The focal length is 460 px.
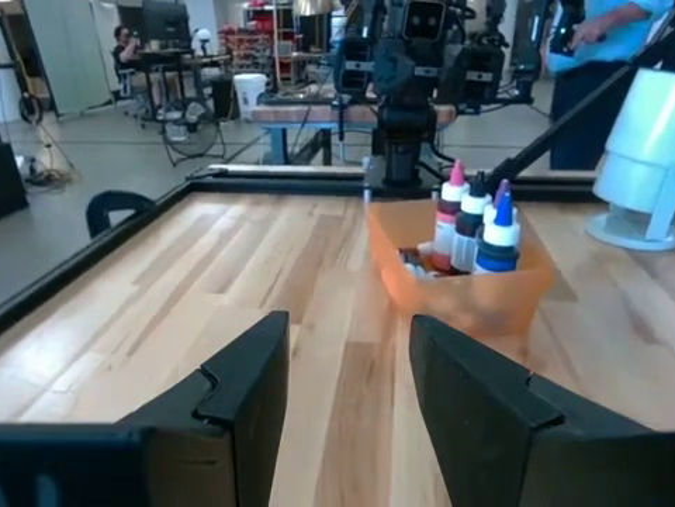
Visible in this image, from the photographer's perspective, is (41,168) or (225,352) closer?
(225,352)

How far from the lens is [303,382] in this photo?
0.347 m

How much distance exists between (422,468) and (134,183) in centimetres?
355.9

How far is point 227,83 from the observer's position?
4668 millimetres

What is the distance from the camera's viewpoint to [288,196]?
2.443 ft

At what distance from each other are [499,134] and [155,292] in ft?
11.724

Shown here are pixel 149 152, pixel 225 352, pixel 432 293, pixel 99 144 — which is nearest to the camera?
pixel 225 352

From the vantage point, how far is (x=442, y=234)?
500mm

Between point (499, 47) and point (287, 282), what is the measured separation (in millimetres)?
358

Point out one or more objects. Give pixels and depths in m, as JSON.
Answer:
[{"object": "white lamp", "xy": [654, 141], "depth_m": 0.501}, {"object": "tray", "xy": [461, 288], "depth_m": 0.372}]

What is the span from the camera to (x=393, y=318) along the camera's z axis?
0.420 m

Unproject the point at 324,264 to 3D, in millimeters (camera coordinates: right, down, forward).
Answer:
(-16, 12, 521)

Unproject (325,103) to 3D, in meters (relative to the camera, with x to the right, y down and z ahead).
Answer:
(-0.047, -0.563, 1.719)

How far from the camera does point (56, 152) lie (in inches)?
166.62

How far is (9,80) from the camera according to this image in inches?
154.74

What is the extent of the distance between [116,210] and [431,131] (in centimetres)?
48.7

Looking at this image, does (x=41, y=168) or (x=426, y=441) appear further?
(x=41, y=168)

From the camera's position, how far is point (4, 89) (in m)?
3.898
